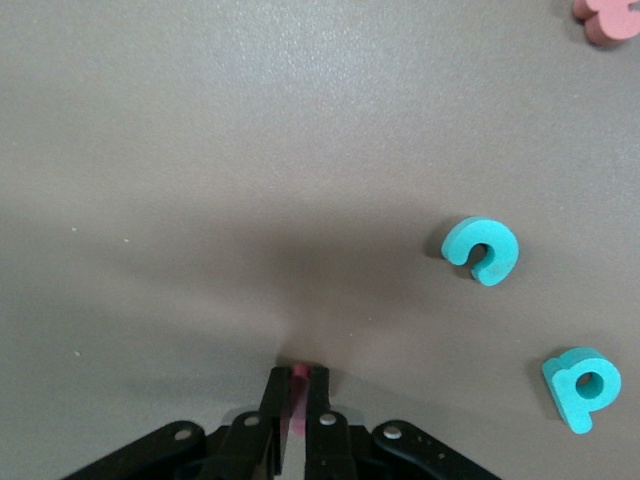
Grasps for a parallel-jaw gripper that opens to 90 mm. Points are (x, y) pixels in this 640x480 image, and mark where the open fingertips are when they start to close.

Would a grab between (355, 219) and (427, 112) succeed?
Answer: No

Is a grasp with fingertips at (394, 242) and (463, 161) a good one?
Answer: No

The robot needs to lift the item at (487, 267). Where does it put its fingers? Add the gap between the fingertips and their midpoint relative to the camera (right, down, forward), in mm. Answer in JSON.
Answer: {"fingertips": [[445, 294], [519, 196]], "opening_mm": 44, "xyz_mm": [58, 1, 141]}

